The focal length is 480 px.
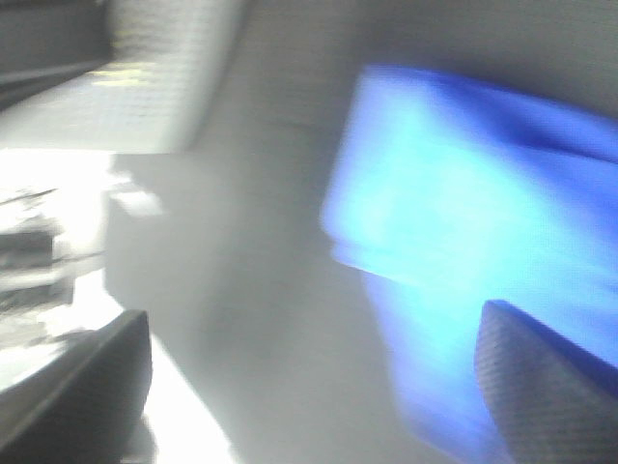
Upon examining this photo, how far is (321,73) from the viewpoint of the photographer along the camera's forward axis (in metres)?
0.353

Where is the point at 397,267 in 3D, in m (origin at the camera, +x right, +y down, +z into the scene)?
(0.056, 0.033, 0.308)

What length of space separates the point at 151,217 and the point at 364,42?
337 millimetres

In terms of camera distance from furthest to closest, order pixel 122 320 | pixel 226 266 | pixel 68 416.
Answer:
pixel 226 266 → pixel 122 320 → pixel 68 416

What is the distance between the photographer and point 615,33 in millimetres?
218

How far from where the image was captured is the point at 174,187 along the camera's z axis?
1.686ft

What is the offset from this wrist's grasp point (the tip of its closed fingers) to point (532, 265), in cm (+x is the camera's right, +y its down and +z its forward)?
(11.4, -0.6, 12.8)

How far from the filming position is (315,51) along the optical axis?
1.169 feet

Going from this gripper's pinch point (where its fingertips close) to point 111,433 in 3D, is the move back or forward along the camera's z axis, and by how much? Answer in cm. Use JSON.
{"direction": "back", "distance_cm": 2.3}

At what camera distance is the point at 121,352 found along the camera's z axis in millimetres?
101

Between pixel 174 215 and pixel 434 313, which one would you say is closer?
pixel 434 313

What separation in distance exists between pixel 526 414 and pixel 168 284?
47.9cm

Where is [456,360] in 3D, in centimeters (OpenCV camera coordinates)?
(8.5, 8.4, 28.2)

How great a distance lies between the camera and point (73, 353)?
9.5cm

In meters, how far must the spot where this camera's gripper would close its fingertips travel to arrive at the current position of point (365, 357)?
0.224

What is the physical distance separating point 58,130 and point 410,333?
0.341 m

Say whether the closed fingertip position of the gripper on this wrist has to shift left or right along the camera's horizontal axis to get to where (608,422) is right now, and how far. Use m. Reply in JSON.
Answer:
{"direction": "right", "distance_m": 0.044}

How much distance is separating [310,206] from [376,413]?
0.152m

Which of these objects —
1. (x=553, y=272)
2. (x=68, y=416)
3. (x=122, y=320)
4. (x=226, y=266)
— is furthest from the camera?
(x=226, y=266)

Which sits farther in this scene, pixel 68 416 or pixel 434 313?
pixel 434 313

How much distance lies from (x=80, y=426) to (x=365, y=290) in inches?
10.06

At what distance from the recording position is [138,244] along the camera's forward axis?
0.578 metres

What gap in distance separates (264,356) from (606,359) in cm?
26.4

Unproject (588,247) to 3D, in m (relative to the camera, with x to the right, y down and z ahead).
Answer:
(0.131, 0.015, 0.230)

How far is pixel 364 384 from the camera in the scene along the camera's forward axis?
33.3 centimetres

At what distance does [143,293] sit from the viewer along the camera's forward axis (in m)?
0.576

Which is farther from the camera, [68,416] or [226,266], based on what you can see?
[226,266]
